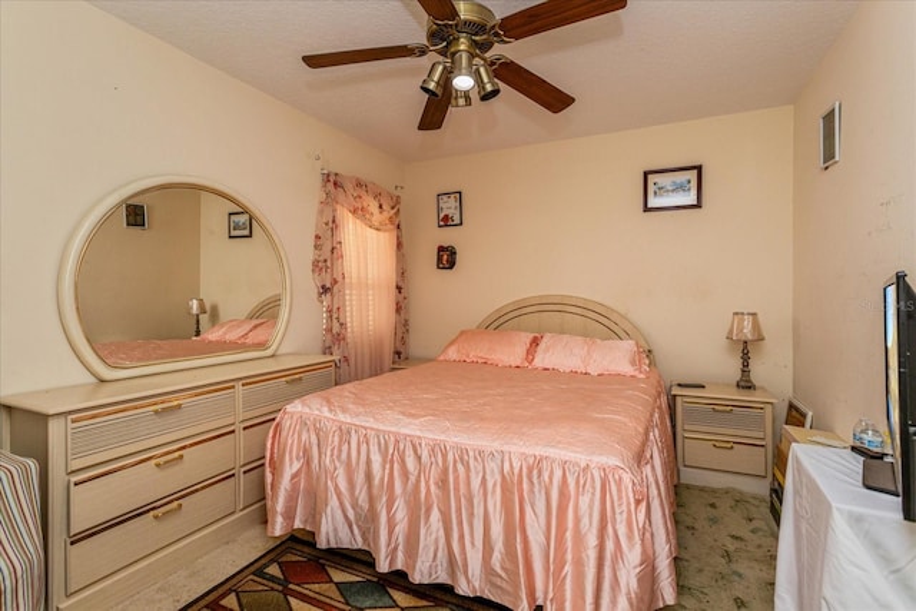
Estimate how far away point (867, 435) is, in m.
1.429
